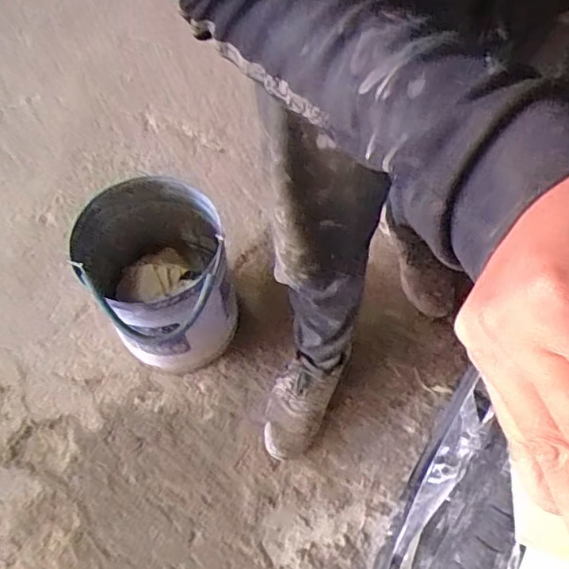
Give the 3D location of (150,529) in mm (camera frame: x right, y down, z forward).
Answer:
(-262, 481, 1142)

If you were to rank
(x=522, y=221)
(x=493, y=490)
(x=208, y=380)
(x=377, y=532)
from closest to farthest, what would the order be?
(x=522, y=221) < (x=493, y=490) < (x=377, y=532) < (x=208, y=380)

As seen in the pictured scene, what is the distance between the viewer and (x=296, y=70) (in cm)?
32.3

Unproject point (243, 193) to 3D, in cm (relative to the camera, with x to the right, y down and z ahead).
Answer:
(-10.8, -24.0, 154.1)

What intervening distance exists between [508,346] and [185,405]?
112.1cm

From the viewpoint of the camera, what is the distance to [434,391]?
1.252m

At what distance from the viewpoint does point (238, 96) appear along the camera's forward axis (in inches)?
68.10

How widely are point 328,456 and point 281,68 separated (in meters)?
0.984

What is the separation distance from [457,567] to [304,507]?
0.676m

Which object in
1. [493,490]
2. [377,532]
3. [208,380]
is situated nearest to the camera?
[493,490]

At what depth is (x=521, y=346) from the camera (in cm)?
19.4

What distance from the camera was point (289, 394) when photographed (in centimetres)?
117.1

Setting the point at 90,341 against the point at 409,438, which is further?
the point at 90,341

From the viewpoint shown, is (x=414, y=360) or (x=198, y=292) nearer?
(x=198, y=292)

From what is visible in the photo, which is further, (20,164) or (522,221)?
(20,164)

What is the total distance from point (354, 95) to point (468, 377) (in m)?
0.905

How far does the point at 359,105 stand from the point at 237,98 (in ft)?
4.967

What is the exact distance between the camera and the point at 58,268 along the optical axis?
1.455 meters

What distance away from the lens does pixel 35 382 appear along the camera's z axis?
4.288 feet

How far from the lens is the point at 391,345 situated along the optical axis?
50.87 inches

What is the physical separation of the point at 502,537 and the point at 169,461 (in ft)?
2.774

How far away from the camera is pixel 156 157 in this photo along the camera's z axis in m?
1.626

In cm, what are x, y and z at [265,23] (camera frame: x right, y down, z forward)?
(-1.0, -14.7, 32.8)
